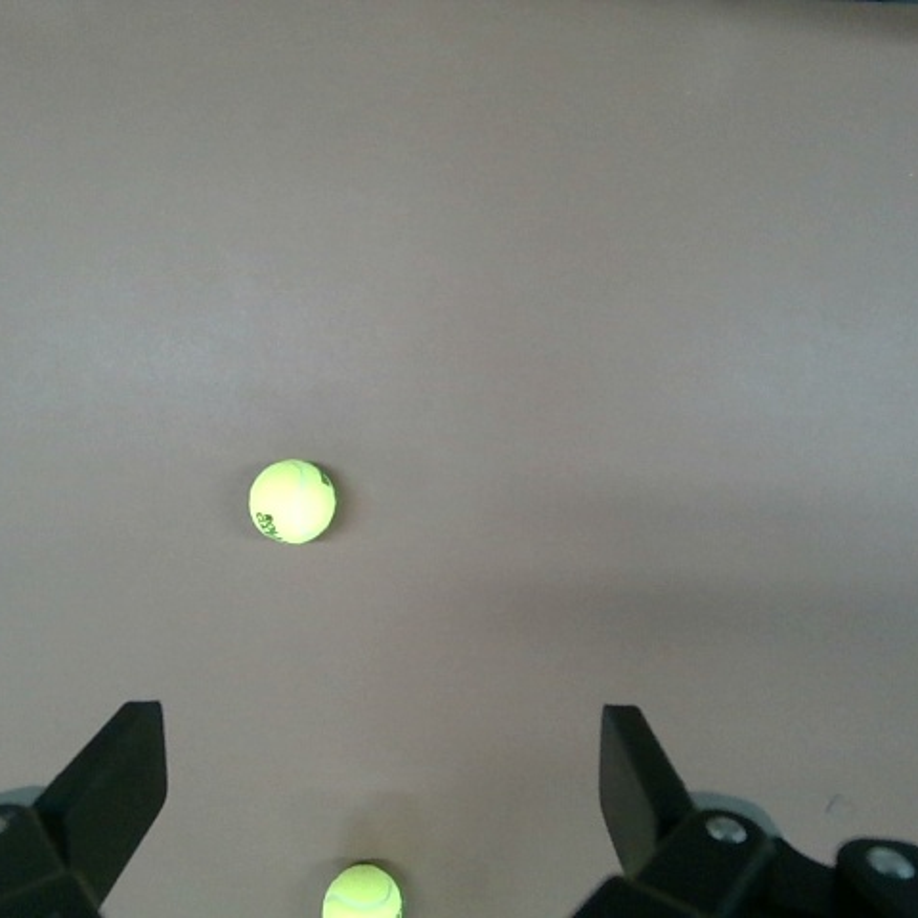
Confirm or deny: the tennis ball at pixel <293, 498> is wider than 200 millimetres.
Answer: no
